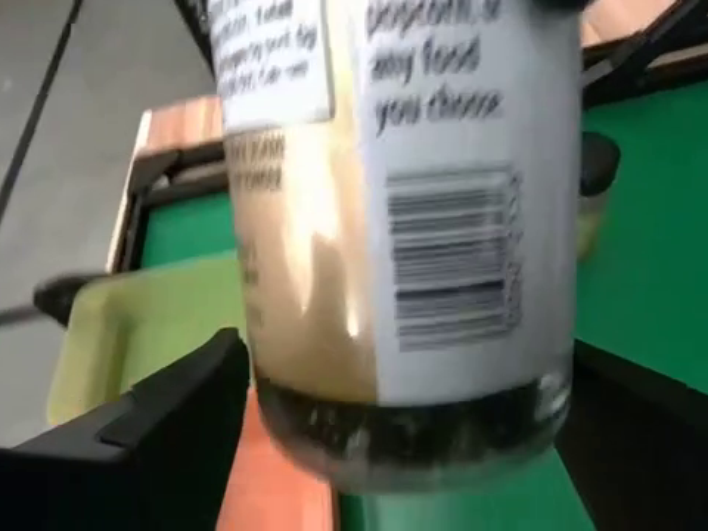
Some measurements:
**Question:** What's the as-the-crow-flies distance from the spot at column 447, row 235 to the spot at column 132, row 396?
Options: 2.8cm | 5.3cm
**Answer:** 5.3cm

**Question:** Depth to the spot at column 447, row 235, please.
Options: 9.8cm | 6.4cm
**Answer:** 6.4cm

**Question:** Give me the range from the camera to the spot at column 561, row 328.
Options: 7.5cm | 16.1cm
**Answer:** 7.5cm

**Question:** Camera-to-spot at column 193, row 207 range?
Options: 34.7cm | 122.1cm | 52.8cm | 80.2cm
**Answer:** 52.8cm

